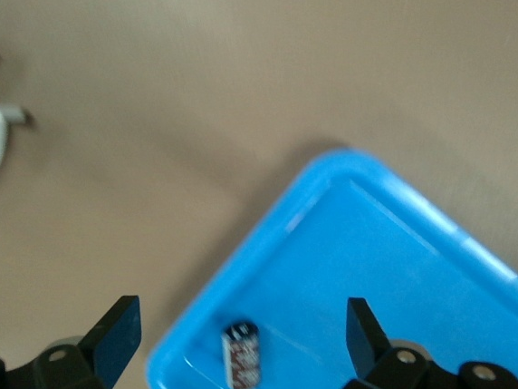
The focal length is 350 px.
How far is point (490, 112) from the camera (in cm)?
24.9
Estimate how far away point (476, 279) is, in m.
0.267
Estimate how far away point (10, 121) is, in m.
0.285
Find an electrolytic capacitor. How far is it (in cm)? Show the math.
Position in the image: (241, 335)
Endpoints: (224, 357), (259, 356)
Size in the image = sqrt((259 - 224)^2 + (357 - 356)^2) = 35 px
Actual size ≈ 2.8 cm
Depth = focal length * actual size / size in the image = 350 * 2.8 / 35 = 28.0 cm
